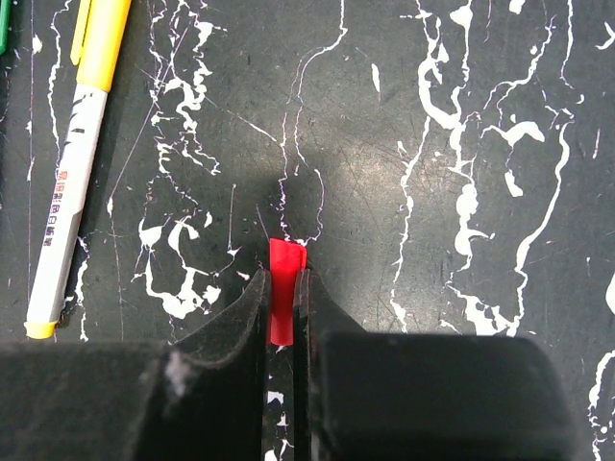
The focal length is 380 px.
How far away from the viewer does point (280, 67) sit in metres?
0.143

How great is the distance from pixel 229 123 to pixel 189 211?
38 mm

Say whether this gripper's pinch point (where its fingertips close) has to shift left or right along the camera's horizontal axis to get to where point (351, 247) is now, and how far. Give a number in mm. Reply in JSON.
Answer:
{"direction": "right", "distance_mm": 25}

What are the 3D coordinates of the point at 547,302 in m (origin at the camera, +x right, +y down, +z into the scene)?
(0.100, 0.028, 0.156)

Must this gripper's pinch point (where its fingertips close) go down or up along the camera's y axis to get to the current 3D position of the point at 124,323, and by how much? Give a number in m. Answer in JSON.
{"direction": "down", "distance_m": 0.020}

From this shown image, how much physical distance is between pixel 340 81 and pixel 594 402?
17.4cm

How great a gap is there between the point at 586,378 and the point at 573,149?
98mm

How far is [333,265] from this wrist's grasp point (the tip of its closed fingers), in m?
0.019

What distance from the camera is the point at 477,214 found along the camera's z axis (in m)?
0.151

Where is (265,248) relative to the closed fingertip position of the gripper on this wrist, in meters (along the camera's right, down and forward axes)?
(-0.009, -0.011, 0.003)

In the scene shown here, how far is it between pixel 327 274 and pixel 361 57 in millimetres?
85

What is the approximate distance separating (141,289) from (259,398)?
9.2cm

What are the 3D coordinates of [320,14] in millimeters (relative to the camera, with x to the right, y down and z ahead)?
(5, -82, 140)

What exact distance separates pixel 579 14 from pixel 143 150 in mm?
174

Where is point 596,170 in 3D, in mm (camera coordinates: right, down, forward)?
(115, -25, 149)

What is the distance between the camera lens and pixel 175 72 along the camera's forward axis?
0.468 ft

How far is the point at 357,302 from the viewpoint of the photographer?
156 millimetres

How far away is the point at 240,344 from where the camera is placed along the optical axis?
0.241 feet

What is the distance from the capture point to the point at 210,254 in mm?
152

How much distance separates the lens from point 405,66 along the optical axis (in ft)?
0.470

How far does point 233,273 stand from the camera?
154 mm

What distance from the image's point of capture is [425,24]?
141mm
